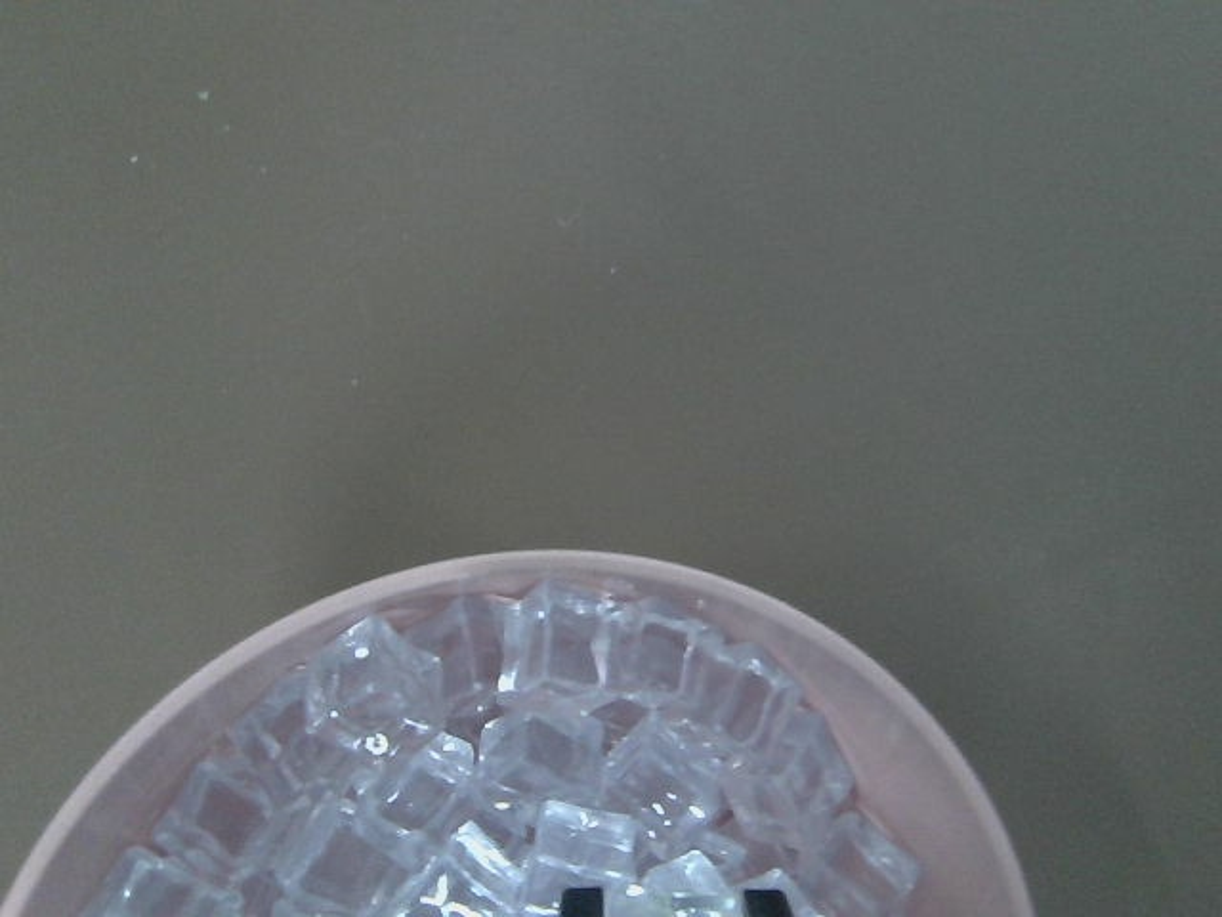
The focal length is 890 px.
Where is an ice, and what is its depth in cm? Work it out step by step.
Pixel: (371, 686)
Edges: (341, 742), (409, 646)
Size in the image = √((409 - 341)² + (742 - 646)²) = 118 px
Physical size ≈ 2.5 cm
Distance from the camera = focal length · physical size / size in the image = 890 · 2.5 / 118 = 18.9 cm
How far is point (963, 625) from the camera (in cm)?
27.5
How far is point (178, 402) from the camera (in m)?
0.241
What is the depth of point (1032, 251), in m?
0.277
